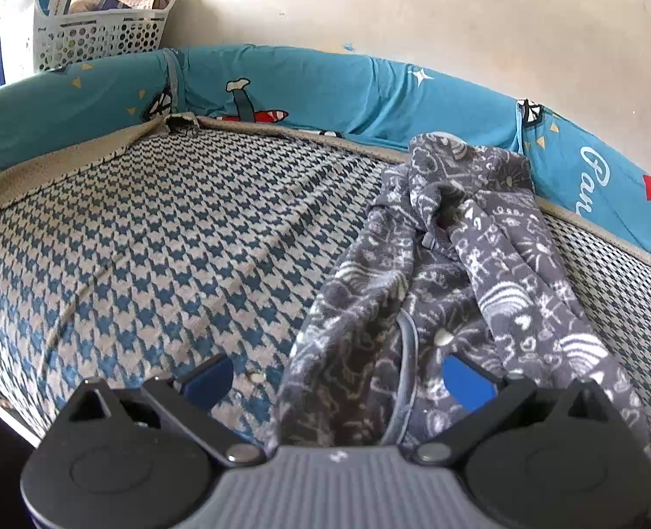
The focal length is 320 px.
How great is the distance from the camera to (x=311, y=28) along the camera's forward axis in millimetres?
534

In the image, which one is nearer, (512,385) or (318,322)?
(512,385)

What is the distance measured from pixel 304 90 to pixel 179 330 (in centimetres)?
49.1

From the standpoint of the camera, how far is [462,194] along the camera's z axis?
11.30 inches

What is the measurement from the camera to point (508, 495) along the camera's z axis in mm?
39

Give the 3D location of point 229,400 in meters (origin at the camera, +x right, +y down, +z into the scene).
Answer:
(-0.052, 0.072, 0.156)

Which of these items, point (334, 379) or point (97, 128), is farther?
point (97, 128)

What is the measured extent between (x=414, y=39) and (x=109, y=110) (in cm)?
57.4

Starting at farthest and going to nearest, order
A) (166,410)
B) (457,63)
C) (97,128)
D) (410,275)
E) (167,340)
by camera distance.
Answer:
(457,63)
(97,128)
(410,275)
(167,340)
(166,410)

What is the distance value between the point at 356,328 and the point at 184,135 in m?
0.478

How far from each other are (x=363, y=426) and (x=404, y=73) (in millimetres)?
534

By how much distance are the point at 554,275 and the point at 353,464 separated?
0.243 m

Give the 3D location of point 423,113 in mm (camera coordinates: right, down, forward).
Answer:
(162, -258, 486)

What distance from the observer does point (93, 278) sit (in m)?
0.201

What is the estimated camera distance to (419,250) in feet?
0.937

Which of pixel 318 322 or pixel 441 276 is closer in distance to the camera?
pixel 318 322

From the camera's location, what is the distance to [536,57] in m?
0.434

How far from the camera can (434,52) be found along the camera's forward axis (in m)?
0.500

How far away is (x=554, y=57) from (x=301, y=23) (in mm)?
521

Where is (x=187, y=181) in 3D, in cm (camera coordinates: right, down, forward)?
(-16.5, -10.0, 35.2)

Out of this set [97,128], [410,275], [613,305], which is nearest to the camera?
[410,275]

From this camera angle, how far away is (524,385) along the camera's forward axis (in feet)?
0.252

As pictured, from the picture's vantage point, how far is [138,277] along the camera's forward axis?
0.213 metres
